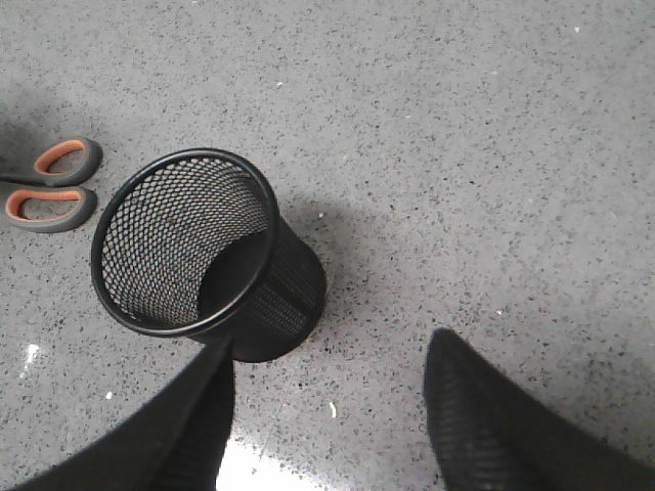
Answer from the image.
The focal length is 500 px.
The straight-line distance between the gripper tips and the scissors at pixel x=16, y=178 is thirty-seven centimetres.
